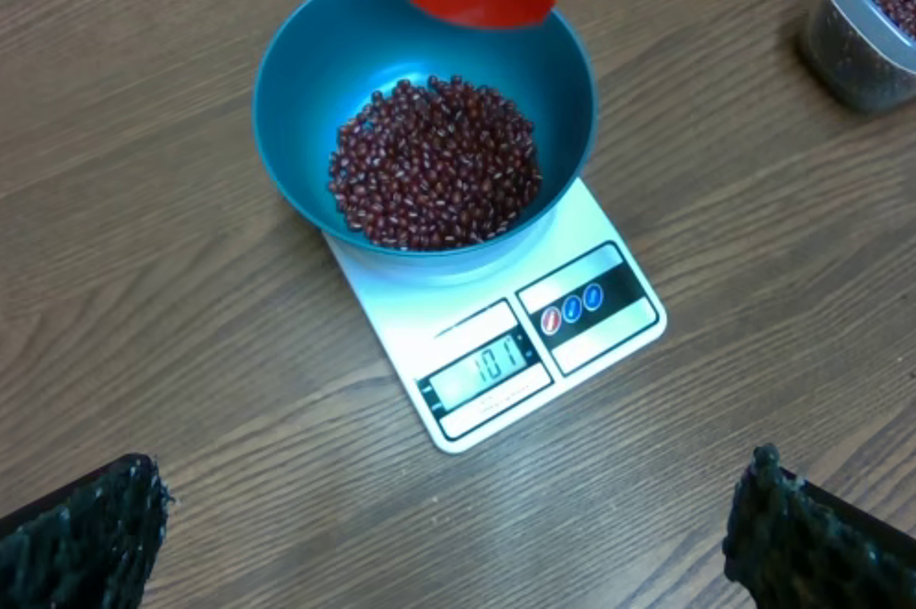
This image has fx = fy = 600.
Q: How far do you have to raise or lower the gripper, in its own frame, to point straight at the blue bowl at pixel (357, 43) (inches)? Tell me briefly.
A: The gripper should go 1.7 in up.
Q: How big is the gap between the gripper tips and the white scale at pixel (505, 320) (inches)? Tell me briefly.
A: 9.8 in away.
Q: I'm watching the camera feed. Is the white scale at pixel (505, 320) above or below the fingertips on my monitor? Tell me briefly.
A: In the picture, the white scale at pixel (505, 320) is above the fingertips.
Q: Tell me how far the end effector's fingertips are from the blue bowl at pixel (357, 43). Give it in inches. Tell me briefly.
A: About 11.9 in from the blue bowl.
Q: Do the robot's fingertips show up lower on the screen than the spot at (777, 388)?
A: Yes.
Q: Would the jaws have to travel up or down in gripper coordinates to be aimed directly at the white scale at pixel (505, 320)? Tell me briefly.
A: You'd move down.
